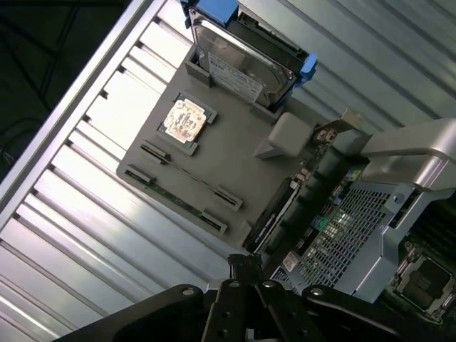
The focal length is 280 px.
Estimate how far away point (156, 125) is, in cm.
35.7
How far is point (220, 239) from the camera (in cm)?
36.2
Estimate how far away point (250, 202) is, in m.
0.360
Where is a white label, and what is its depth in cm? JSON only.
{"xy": [224, 74], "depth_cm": 29.8}
